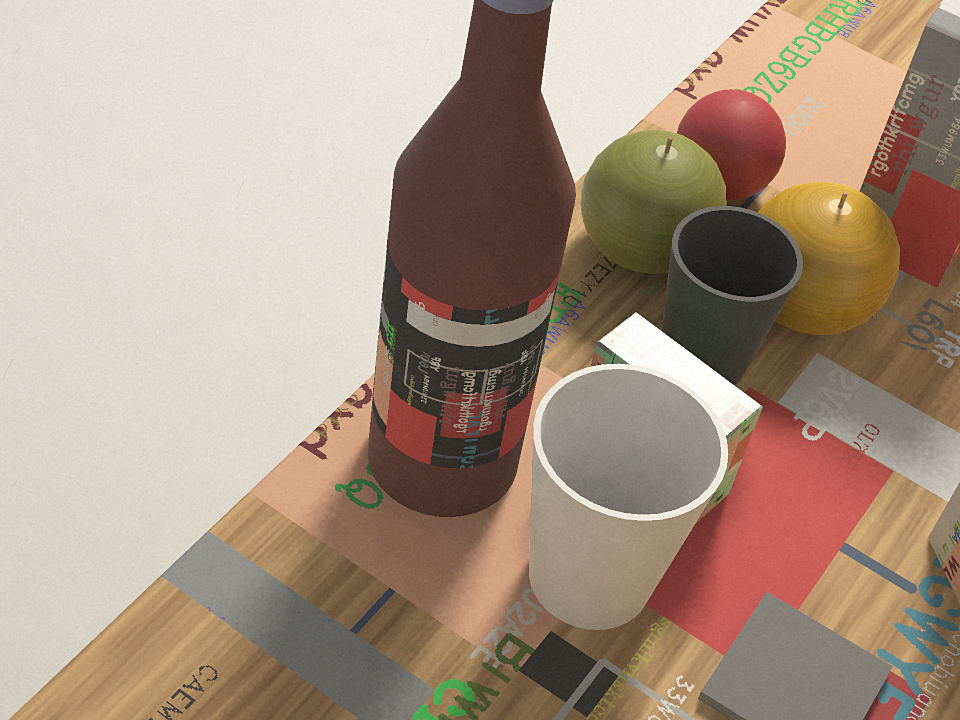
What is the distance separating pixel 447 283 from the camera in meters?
0.65

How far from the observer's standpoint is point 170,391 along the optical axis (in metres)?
1.59

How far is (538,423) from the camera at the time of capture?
680 mm

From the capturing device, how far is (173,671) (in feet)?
2.31

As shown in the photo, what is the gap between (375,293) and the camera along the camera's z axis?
170.4cm

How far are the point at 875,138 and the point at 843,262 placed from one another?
0.668 ft

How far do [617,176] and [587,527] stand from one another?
0.826 feet

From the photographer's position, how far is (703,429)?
27.54 inches

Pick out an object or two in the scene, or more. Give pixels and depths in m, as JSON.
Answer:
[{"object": "ball", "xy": [738, 138], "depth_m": 0.896}, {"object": "tile", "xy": [793, 670], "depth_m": 0.731}]

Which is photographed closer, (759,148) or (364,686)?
(364,686)

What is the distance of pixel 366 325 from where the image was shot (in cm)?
167.3

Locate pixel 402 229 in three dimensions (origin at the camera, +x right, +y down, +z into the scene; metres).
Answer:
(-0.032, -0.053, 0.652)

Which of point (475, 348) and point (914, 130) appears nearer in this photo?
point (475, 348)

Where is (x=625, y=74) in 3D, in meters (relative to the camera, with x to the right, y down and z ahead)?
(0.182, -0.358, 1.993)

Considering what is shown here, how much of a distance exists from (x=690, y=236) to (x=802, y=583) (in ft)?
0.60

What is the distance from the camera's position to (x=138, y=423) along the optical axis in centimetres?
155.7

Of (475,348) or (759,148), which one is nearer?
(475,348)

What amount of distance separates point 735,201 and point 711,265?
118 millimetres
